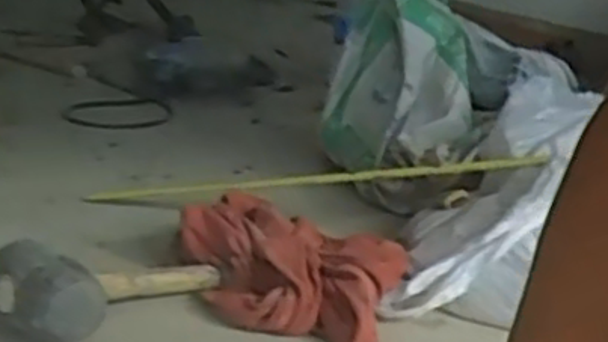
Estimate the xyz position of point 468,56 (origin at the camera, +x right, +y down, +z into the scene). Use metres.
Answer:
(0.233, -0.162, 1.308)

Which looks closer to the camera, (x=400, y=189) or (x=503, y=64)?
(x=400, y=189)

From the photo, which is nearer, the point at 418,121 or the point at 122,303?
the point at 122,303

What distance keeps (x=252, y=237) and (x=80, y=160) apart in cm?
48.5

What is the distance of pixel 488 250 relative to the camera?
0.958 m

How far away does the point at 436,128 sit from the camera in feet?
4.126

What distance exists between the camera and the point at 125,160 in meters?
1.370

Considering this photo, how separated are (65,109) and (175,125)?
20.3cm

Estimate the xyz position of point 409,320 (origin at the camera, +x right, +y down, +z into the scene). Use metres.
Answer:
(0.110, 0.156, 0.956)

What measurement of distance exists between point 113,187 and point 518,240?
55.9cm

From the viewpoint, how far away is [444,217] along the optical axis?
3.550 feet

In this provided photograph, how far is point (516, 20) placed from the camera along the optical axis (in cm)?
260.2

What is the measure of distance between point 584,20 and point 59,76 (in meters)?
1.630

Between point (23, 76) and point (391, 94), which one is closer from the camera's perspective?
point (391, 94)

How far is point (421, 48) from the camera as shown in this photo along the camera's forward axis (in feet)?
4.247

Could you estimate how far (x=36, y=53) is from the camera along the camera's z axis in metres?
2.021

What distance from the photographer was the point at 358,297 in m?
0.893

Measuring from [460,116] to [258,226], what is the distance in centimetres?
39.0

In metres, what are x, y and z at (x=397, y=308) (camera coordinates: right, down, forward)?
(0.097, 0.142, 0.948)

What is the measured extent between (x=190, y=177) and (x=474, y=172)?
0.411 metres

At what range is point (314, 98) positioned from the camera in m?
1.910

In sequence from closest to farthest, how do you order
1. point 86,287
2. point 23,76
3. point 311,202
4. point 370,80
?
point 86,287 → point 311,202 → point 370,80 → point 23,76

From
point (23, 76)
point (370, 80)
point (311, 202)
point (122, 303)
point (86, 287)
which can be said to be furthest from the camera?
point (23, 76)
